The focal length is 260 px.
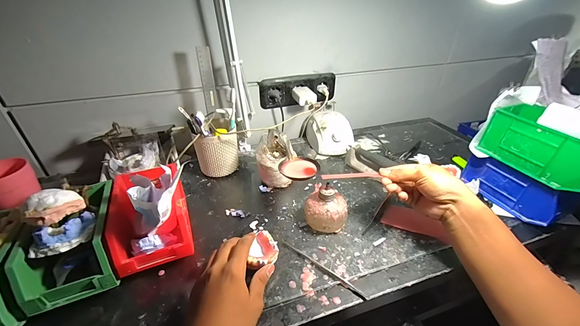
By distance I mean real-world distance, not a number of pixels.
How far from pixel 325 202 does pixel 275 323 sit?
0.194 meters

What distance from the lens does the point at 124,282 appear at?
377 millimetres

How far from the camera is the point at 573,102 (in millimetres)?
514

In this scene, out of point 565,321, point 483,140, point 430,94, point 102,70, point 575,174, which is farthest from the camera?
point 430,94

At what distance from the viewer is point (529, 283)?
0.332 metres

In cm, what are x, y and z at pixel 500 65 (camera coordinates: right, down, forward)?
(75.2, -35.1, 93.0)

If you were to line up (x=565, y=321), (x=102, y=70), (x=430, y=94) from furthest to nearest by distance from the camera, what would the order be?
(x=430, y=94), (x=102, y=70), (x=565, y=321)

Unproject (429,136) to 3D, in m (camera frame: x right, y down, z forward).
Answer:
(0.409, -0.078, 0.765)

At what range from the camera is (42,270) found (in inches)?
14.27

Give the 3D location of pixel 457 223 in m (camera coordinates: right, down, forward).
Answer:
(0.240, 0.087, 0.373)

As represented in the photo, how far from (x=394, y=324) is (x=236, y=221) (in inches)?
12.85

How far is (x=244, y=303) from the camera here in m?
0.313

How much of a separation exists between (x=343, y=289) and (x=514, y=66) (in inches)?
41.79

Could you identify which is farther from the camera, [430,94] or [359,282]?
[430,94]

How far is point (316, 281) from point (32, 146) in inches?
25.84

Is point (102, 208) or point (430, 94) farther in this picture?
point (430, 94)

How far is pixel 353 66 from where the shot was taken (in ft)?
2.346

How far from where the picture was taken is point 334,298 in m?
0.366

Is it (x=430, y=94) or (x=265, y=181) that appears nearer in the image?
(x=265, y=181)

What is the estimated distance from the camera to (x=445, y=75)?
86.8cm

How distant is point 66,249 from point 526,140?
0.719 meters

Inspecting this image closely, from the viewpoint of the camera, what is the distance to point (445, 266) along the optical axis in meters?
0.410

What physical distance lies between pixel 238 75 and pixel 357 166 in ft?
1.124
